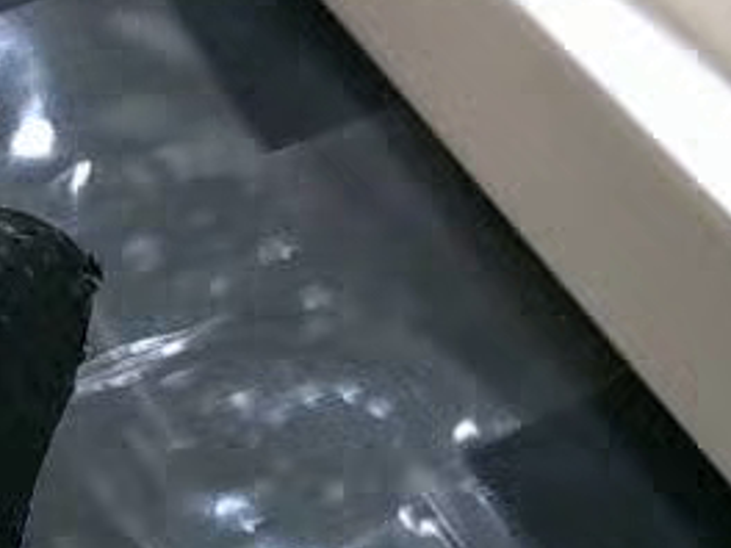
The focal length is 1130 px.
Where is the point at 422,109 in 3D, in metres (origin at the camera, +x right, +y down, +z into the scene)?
(0.007, -0.020, 0.140)

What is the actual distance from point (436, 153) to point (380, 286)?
0.02m

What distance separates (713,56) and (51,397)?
9.7cm

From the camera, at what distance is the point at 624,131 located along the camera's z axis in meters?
0.11

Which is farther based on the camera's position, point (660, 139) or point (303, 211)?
point (303, 211)

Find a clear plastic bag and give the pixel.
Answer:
(175,336)

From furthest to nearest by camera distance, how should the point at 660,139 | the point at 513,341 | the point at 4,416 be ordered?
the point at 513,341
the point at 660,139
the point at 4,416

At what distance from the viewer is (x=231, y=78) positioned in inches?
6.49

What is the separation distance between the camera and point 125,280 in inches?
5.49

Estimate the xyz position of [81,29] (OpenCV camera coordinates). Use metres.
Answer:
(-0.043, -0.037, 0.167)

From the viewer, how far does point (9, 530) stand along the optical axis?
3.31 inches

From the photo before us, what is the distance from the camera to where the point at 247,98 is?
16.3cm

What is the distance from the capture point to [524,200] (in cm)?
12.8

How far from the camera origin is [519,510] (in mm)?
128

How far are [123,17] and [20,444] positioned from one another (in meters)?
0.10

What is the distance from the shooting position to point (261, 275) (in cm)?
14.3

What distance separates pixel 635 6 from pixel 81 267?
0.295ft

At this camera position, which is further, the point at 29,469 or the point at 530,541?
the point at 530,541
